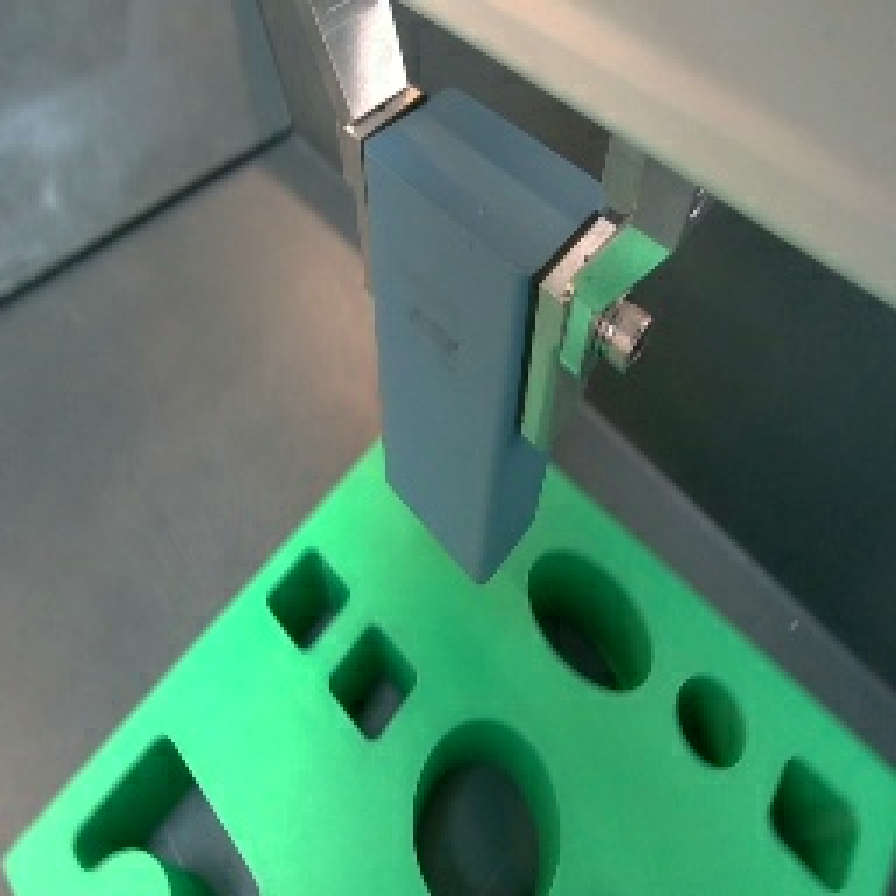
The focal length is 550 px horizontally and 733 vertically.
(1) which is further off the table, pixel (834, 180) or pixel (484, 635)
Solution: pixel (834, 180)
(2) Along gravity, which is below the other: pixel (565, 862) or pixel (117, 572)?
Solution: pixel (117, 572)
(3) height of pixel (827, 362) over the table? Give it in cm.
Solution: 8.9
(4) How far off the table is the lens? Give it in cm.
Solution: 26.4
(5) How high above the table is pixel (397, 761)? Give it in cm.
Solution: 4.9
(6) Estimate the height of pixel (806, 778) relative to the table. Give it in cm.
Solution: 4.2
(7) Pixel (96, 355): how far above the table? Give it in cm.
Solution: 0.0
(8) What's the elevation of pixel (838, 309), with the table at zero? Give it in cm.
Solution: 10.6
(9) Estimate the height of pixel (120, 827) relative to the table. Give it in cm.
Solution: 2.7
